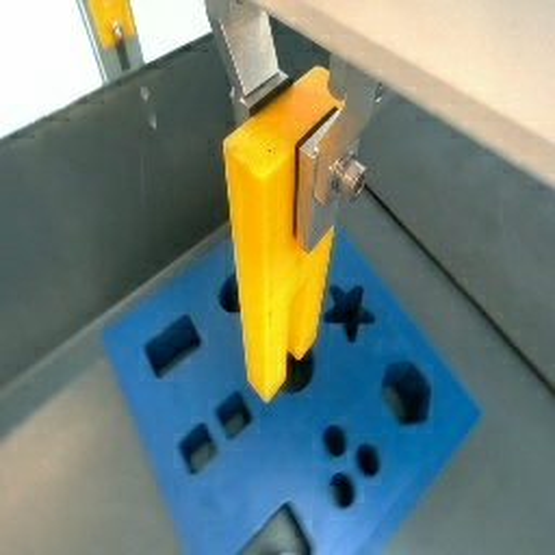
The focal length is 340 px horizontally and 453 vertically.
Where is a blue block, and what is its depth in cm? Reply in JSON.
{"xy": [356, 465], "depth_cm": 25.0}
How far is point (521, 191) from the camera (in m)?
0.328
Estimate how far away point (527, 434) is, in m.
0.312
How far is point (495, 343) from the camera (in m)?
0.348
